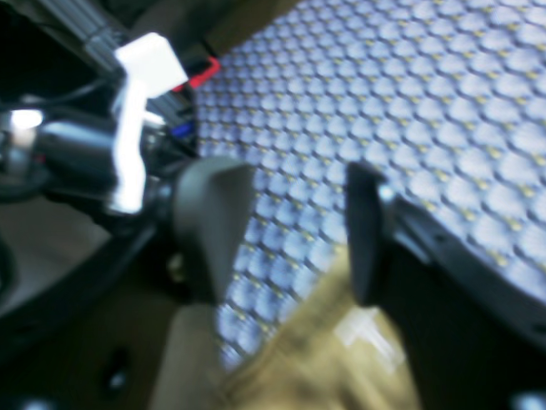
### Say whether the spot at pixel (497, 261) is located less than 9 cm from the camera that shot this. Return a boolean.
false

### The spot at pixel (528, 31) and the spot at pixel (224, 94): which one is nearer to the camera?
the spot at pixel (528, 31)

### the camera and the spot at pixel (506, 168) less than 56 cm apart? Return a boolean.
true

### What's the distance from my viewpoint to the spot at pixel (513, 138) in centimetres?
roughly 25.1 cm

